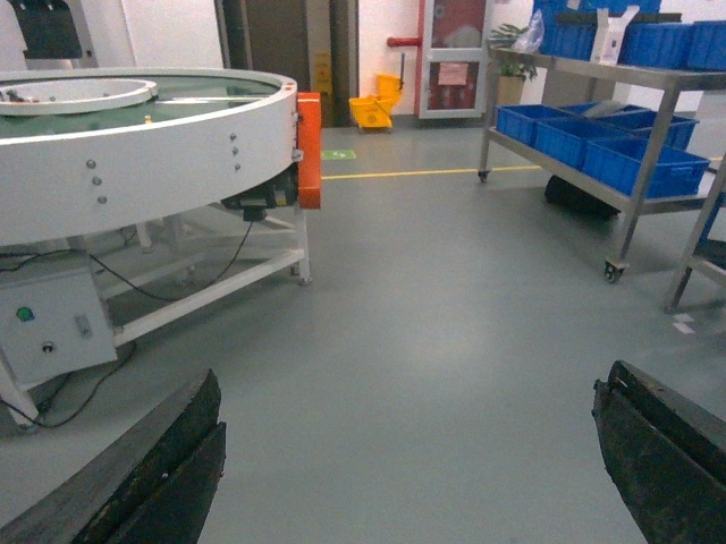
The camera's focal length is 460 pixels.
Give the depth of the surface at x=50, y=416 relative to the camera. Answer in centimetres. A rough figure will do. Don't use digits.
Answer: one hundred forty-one centimetres
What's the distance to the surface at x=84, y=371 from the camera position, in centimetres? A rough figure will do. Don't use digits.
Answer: one hundred fifty-nine centimetres
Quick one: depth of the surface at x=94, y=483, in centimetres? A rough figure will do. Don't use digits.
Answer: seven centimetres
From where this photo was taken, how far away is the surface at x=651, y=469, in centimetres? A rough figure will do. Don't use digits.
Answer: eight centimetres
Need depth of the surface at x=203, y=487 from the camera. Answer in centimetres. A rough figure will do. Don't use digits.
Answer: nine centimetres
